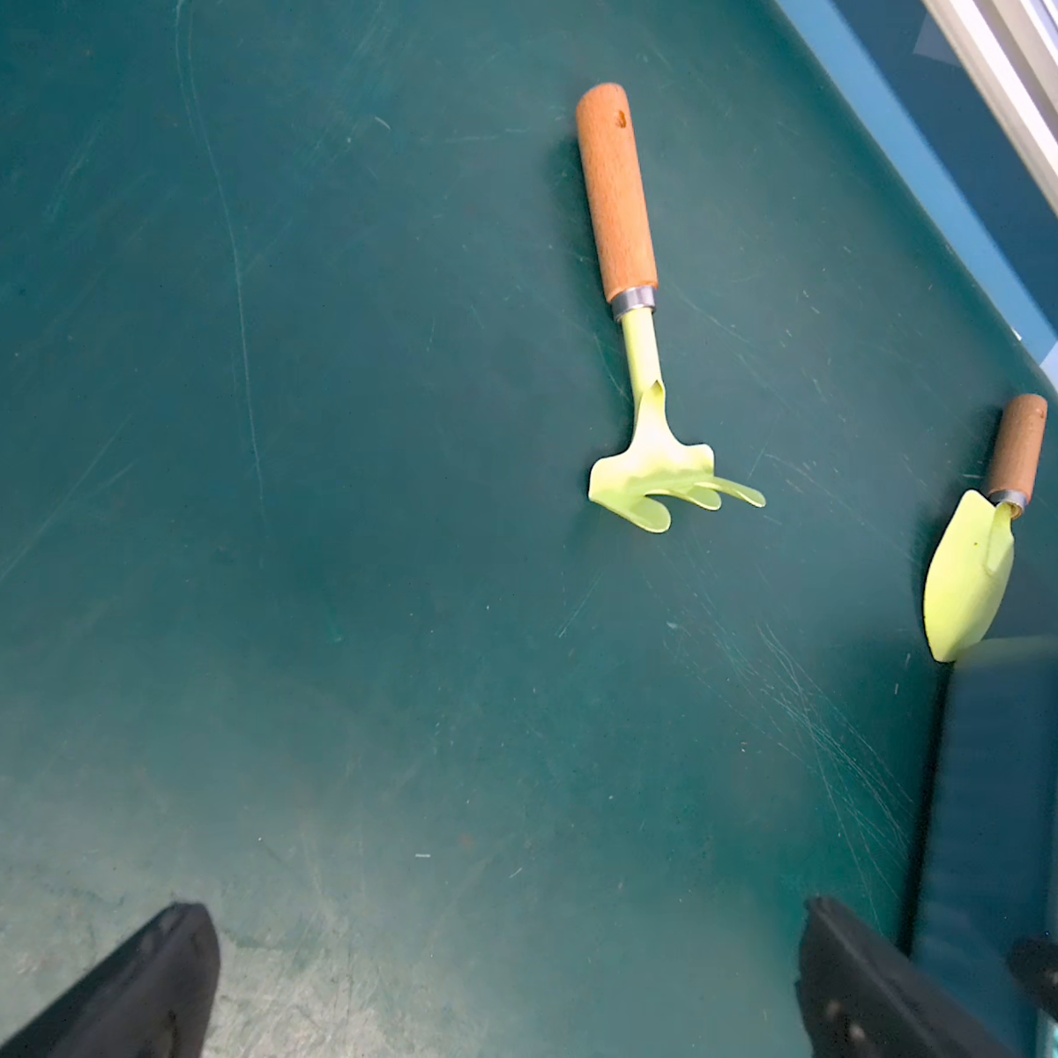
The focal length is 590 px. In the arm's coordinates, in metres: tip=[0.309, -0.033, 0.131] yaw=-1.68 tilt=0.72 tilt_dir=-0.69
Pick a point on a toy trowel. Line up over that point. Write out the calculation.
Toy trowel: pixel (974, 553)
Where the gripper would land: (356, 766)
Offset right in the picture ≈ 0.351 m
Offset up in the picture ≈ 0.086 m
Picture right, in the arm's axes = (cos(yaw), sin(yaw)) = (cos(-1.68), sin(-1.68)) = (-0.109, -0.994)
Picture up, in the arm's axes = (-sin(yaw), cos(yaw)) = (0.994, -0.109)
Move = offset right × picture right + offset up × picture up = 0.351 × (-0.109, -0.994) + 0.086 × (0.994, -0.109) = (0.047, -0.358) m
New position = tip + move = (0.309, -0.033) + (0.047, -0.358) = (0.356, -0.391) m
Length of the move = √(0.047² + (-0.358)²) = 0.361 m
Lined up before the move (within 0.02 m)? 0.361 ≥ 0.02, so no
